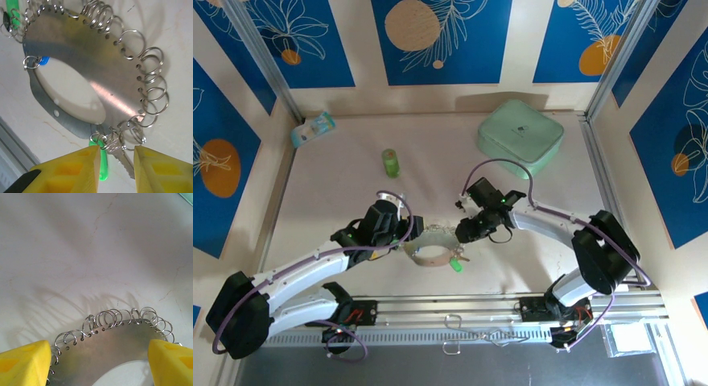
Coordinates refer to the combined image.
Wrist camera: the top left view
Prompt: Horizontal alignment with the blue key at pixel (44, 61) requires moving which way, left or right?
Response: Going by the photo, left.

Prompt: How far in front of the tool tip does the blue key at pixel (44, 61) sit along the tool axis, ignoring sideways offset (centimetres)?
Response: Roughly 11.3 centimetres.

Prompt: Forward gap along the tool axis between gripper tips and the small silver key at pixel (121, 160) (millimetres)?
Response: Roughly 43 millimetres.

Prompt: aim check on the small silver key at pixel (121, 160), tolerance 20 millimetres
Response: No.

